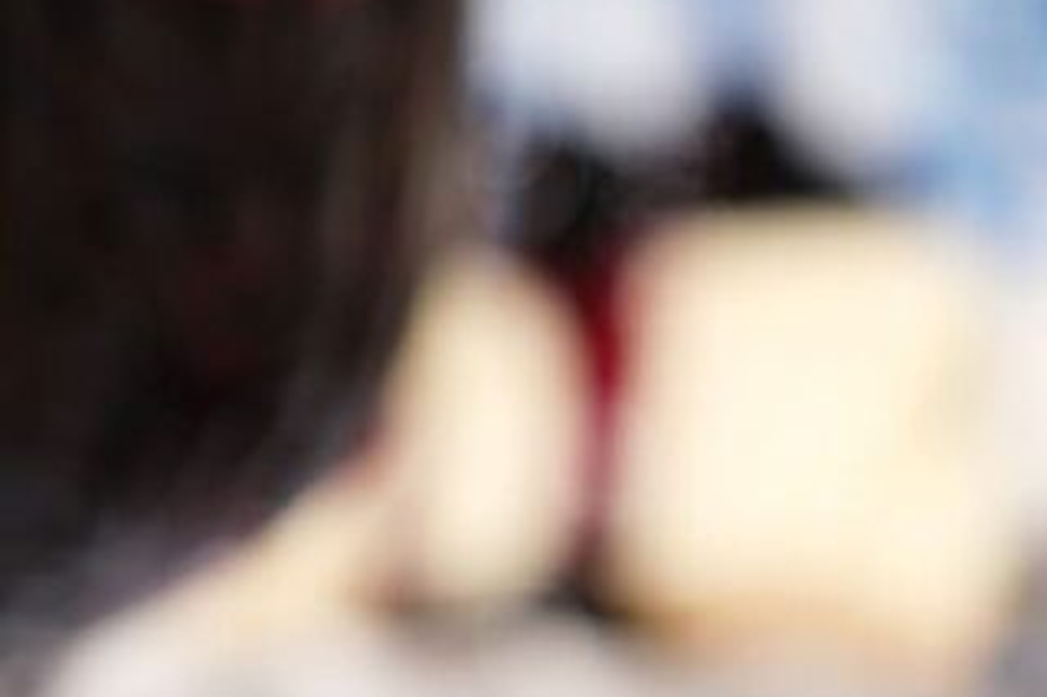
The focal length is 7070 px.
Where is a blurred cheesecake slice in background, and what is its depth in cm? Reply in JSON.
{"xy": [682, 420], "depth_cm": 80.9}
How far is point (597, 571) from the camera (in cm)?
79.5
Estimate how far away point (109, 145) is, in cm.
55.0
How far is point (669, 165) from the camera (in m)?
0.818
